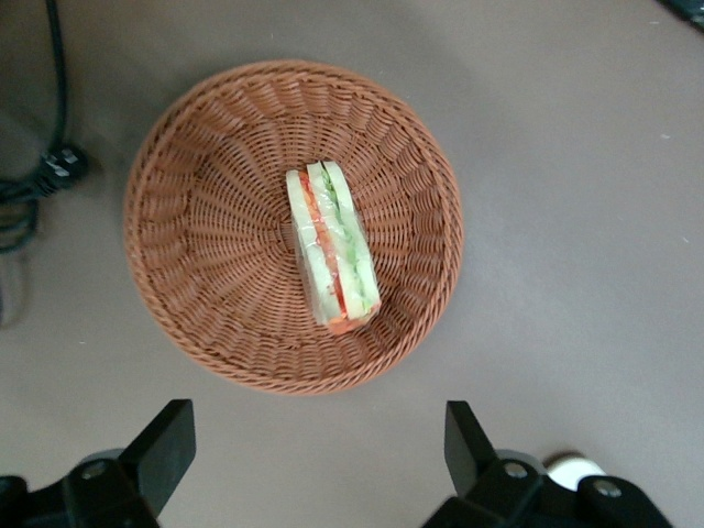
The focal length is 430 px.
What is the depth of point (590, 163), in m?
0.417
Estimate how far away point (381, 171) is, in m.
0.397
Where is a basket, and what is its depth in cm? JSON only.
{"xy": [209, 237], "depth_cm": 40.7}
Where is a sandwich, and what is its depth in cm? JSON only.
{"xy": [336, 257], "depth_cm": 32.3}
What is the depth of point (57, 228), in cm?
41.8
